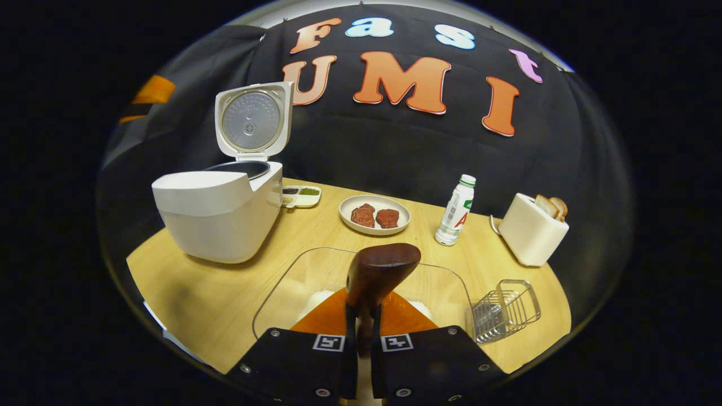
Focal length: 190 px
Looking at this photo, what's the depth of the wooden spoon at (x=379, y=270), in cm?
around 7.1 centimeters

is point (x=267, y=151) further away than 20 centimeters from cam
yes

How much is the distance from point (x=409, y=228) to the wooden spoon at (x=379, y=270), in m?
around 0.414 meters

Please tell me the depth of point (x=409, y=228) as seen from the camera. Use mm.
around 466 millimeters

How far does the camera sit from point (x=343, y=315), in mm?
around 91 millimeters

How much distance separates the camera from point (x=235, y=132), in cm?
around 35.3 centimeters

